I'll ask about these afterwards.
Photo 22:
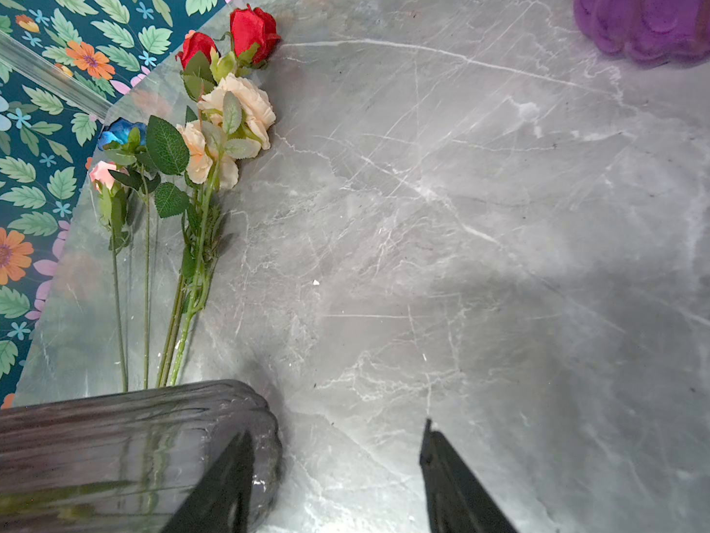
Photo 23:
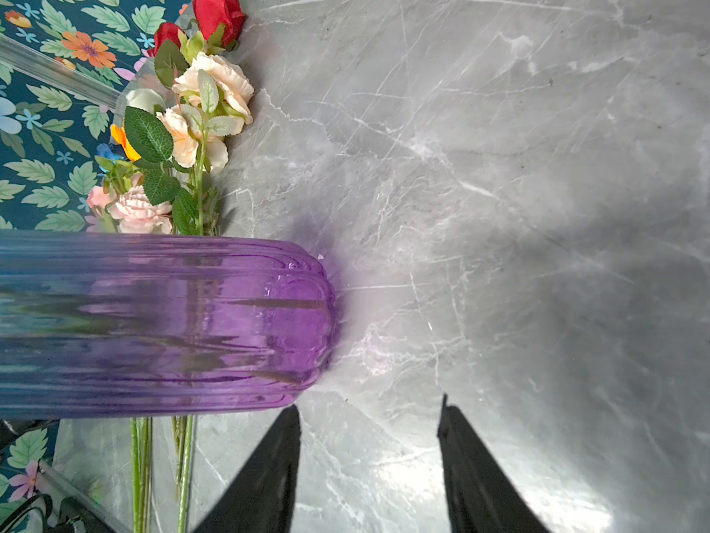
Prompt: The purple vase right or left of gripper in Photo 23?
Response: left

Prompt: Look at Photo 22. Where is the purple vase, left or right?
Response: right

